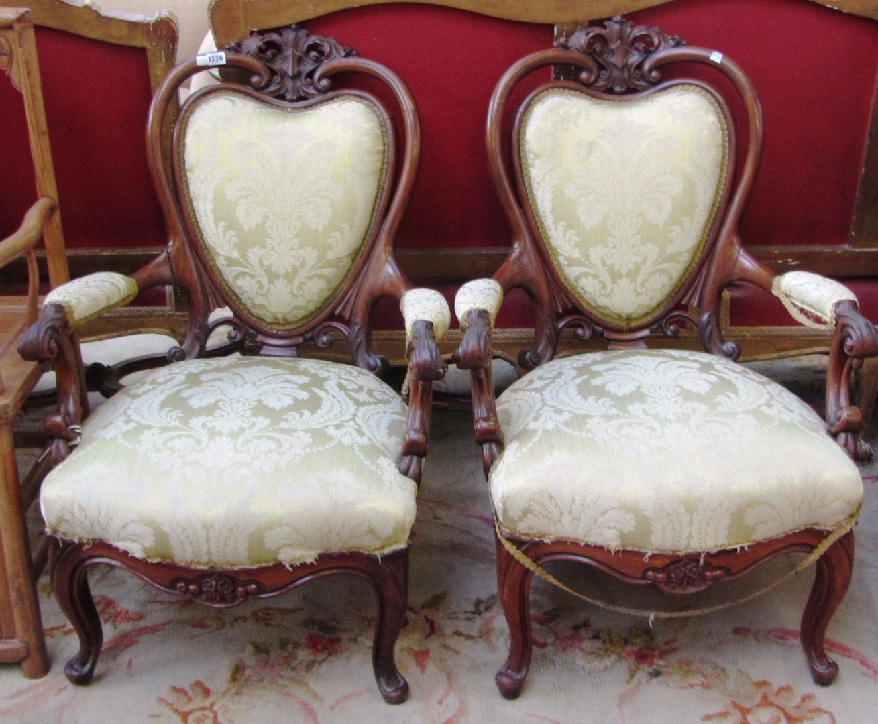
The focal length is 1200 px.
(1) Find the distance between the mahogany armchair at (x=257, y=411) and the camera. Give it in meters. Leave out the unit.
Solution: 1.97
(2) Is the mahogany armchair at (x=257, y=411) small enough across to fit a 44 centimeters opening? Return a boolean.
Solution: false
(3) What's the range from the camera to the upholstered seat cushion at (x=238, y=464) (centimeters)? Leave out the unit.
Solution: 186
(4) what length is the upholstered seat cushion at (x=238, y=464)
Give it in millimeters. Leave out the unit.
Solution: 554
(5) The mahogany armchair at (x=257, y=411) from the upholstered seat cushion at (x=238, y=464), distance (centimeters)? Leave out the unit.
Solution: 14
